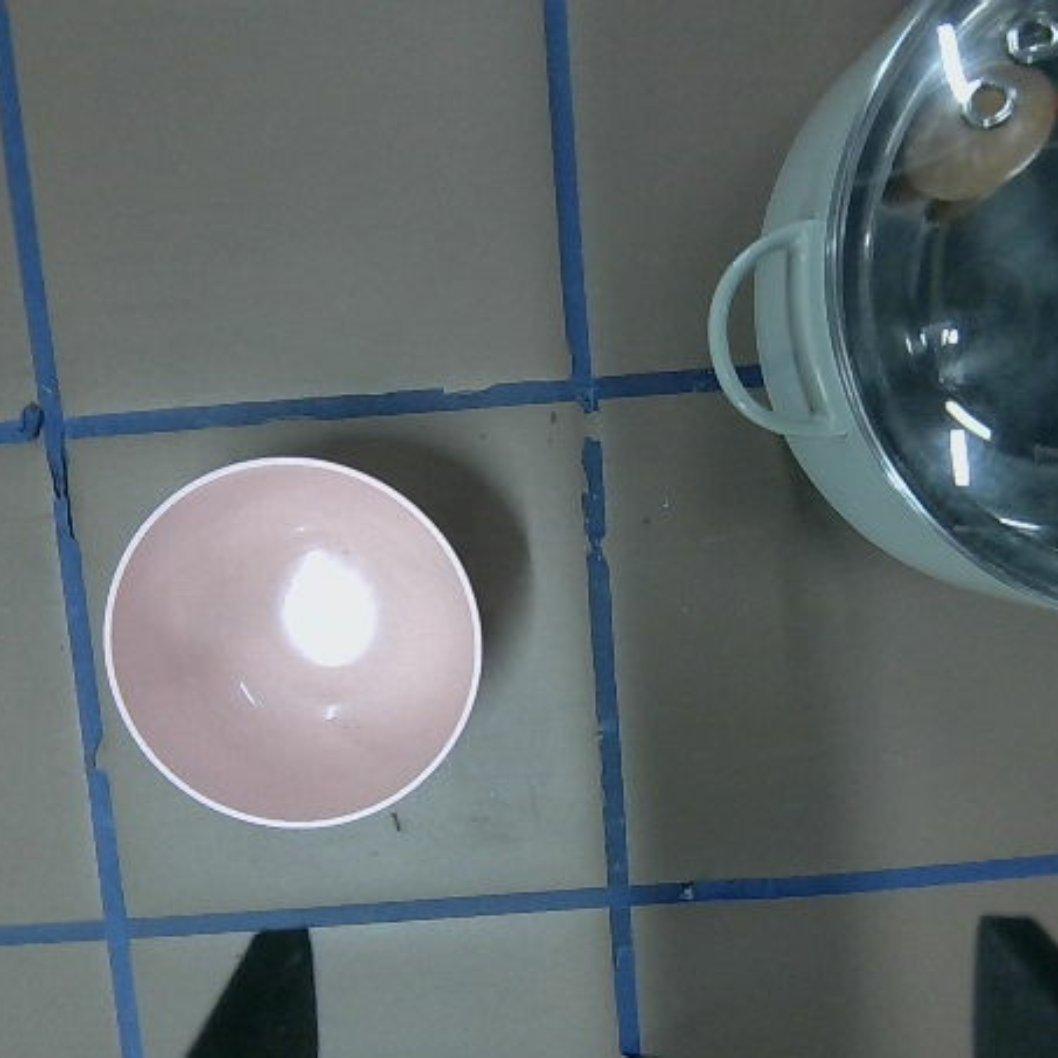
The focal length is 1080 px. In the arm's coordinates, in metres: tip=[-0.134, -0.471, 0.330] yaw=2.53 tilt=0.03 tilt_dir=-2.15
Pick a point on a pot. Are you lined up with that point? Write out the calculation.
Pot: at (898, 500)
Where the gripper would land: (587, 631)
Gap right in the image ≈ 0.103 m
Gap up in the image ≈ 0.060 m
Image right, in the arm's axes = (cos(yaw), sin(yaw)) = (cos(2.53), sin(2.53)) = (-0.819, 0.574)
Image up, in the arm's axes = (-sin(yaw), cos(yaw)) = (-0.574, -0.819)
Move = gap right × image right + gap up × image up = 0.103 × (-0.819, 0.574) + 0.060 × (-0.574, -0.819) = (-0.119, 0.010) m
New position = tip + move = (-0.134, -0.471) + (-0.119, 0.010) = (-0.253, -0.461) m
Length of the move = √((-0.119)² + 0.010²) = 0.119 m
Lined up (within 0.02 m)? 0.119 ≥ 0.02, so no
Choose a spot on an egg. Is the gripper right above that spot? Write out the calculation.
Egg: at (949, 145)
Where the gripper would land: (587, 631)
Gap right in the image ≈ 0.135 m
Gap up in the image ≈ 0.189 m
Image right, in the arm's axes = (cos(yaw), sin(yaw)) = (cos(2.53), sin(2.53)) = (-0.819, 0.574)
Image up, in the arm's axes = (-sin(yaw), cos(yaw)) = (-0.574, -0.819)
Move = gap right × image right + gap up × image up = 0.135 × (-0.819, 0.574) + 0.189 × (-0.574, -0.819) = (-0.219, -0.077) m
New position = tip + move = (-0.134, -0.471) + (-0.219, -0.077) = (-0.353, -0.548) m
Length of the move = √((-0.219)² + (-0.077)²) = 0.232 m
Lined up (within 0.02 m)? 0.232 ≥ 0.02, so no
